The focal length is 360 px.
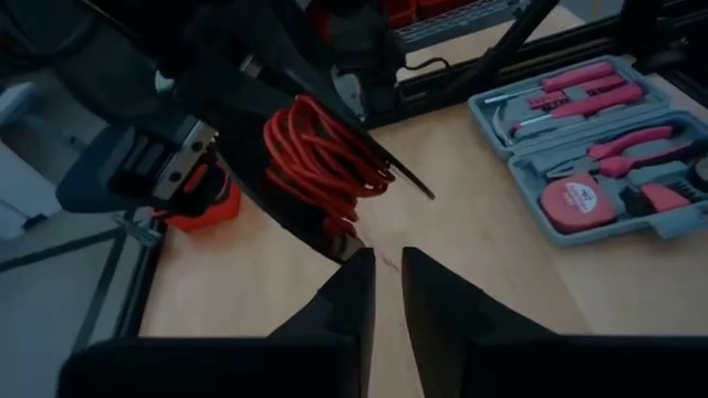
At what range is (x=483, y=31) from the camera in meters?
0.63

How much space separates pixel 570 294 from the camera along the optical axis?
32.8 cm

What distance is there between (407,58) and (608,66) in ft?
0.99

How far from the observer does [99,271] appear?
1677mm

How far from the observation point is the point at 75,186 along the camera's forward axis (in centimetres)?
116.9

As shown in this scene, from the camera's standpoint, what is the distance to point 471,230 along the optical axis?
0.40 metres

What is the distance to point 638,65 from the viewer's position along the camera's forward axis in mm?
478

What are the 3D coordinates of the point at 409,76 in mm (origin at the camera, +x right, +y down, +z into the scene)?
(88, -205, 584)

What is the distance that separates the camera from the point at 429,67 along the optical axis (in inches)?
23.00

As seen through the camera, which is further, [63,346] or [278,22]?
[63,346]

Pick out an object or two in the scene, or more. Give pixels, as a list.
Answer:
- red cord (322, 156)

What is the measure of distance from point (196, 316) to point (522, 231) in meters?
0.39

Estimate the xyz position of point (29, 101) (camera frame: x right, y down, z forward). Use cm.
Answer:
(-110.4, -34.1, 119.6)

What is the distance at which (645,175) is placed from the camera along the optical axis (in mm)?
361

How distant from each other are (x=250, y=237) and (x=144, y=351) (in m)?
0.46

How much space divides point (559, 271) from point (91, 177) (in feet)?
4.50

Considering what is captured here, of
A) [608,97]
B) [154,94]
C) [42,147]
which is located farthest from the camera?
[42,147]

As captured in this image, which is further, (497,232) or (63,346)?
(63,346)
